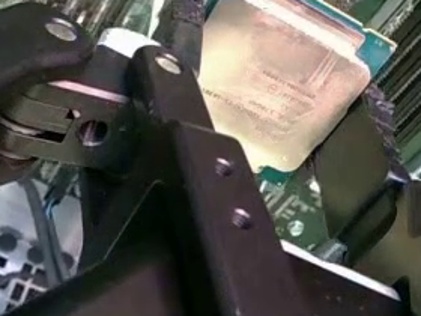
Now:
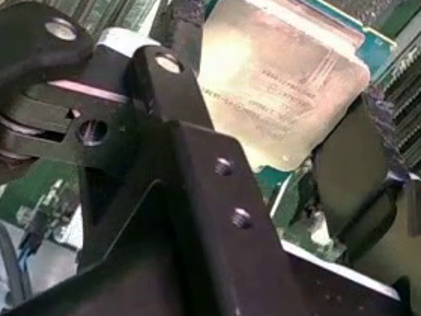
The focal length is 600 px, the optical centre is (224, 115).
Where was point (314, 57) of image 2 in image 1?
moved
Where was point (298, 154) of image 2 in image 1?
moved
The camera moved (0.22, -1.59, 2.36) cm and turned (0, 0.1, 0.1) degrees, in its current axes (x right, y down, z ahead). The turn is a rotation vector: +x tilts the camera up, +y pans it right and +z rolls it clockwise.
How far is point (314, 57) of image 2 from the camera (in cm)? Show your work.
Match in image 1: it moved, so can't triangulate
Estimated depth ≈ 14.1 cm
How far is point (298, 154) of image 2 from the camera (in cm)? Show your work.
Match in image 1: it moved, so can't triangulate
Estimated depth ≈ 15.8 cm
